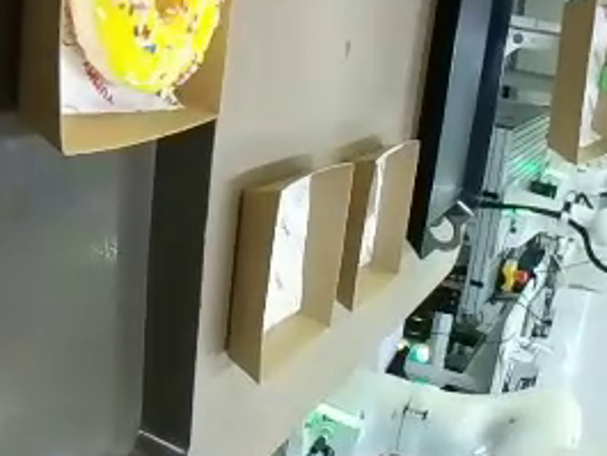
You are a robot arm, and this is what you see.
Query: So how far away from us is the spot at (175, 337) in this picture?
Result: Estimated at 47.8 cm.
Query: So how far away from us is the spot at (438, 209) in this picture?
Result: Estimated at 103.8 cm.
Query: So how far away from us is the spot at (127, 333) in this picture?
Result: Estimated at 45.7 cm.
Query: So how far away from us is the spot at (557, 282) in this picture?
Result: Estimated at 295.5 cm.
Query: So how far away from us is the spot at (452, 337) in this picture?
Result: Estimated at 314.7 cm.
